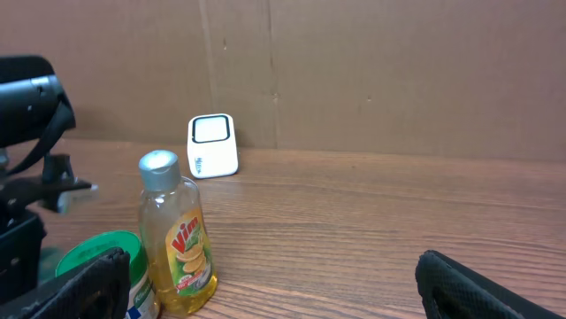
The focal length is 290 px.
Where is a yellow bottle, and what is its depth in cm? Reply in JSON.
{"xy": [172, 221], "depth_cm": 24.5}
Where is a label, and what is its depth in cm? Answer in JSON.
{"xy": [187, 245], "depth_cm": 25.9}
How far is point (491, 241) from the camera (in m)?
0.36
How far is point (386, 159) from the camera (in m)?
0.58
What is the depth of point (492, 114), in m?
0.53
